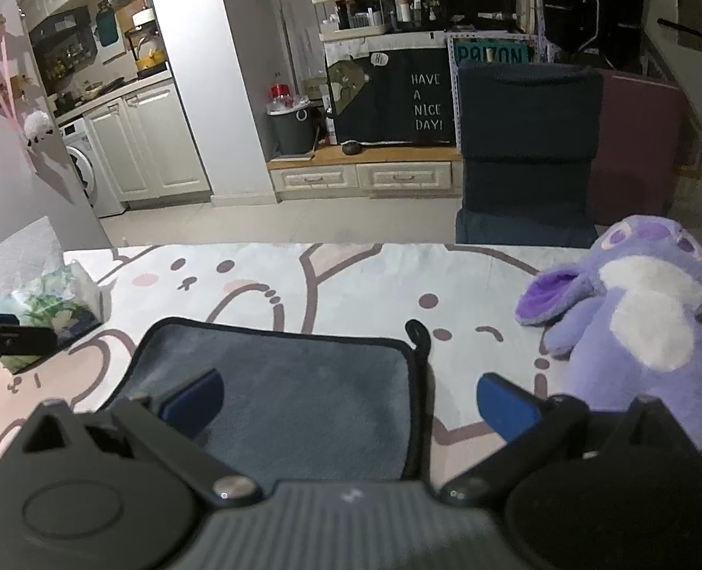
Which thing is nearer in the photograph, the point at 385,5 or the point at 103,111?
the point at 385,5

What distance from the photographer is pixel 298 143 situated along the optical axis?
201.6 cm

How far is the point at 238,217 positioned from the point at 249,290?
1.832 m

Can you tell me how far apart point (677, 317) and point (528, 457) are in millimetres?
270

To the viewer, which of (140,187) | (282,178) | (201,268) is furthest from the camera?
(140,187)

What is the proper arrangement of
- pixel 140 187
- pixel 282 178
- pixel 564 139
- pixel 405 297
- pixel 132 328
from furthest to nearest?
pixel 140 187, pixel 282 178, pixel 564 139, pixel 132 328, pixel 405 297

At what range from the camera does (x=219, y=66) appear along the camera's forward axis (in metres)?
1.703

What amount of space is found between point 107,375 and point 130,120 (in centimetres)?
228.3

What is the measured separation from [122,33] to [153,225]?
4.901ft

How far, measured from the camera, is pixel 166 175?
2285mm

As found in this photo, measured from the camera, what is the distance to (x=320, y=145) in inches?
82.37

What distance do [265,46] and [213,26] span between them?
1.198ft

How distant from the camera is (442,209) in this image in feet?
6.128

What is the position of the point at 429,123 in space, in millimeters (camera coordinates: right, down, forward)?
(383, -788, 1781)

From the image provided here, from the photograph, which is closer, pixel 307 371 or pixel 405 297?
pixel 307 371

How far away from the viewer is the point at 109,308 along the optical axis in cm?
46.3

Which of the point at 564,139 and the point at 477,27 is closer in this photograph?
the point at 564,139

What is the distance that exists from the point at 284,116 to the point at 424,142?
738 mm

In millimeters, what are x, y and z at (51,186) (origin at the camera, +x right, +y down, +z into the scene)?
(-893, -292, 894)

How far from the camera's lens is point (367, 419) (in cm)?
28.0

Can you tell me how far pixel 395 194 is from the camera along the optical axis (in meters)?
2.007

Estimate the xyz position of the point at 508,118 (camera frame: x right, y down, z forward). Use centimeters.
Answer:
(38.4, -40.7, 84.7)

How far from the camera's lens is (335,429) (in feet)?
0.911
